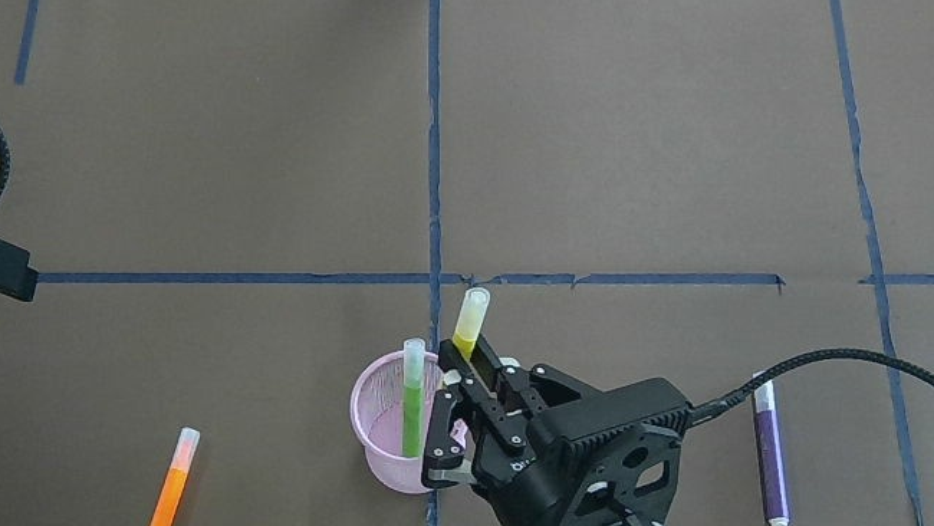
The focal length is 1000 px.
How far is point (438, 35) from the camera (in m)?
0.990
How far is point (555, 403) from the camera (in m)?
0.635
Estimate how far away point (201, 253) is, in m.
0.902
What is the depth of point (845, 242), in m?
0.916
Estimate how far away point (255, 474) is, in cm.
83.1
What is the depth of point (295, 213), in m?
0.923
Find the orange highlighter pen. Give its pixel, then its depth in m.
(188, 437), 0.835 m
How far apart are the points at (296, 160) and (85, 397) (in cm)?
29.0
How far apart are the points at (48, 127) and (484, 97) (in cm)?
41.4
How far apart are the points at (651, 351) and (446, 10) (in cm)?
41.1
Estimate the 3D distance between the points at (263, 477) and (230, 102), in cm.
38.0
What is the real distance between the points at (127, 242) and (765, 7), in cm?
66.8
